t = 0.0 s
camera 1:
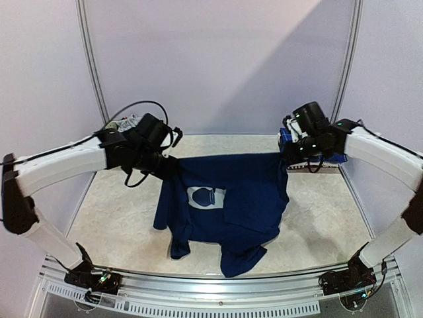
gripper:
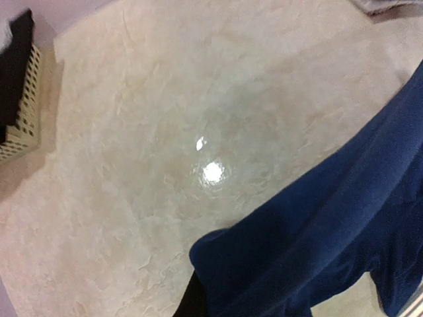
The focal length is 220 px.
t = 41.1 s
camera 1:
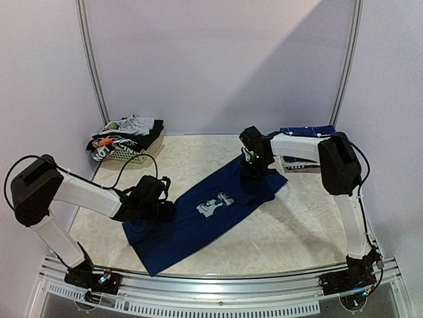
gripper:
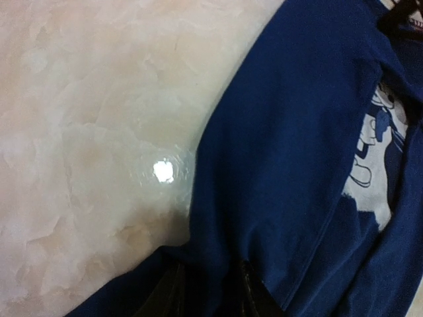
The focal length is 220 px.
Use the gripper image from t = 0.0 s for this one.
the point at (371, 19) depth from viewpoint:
11.7 inches
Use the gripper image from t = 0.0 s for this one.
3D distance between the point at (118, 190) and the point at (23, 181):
7.4 inches
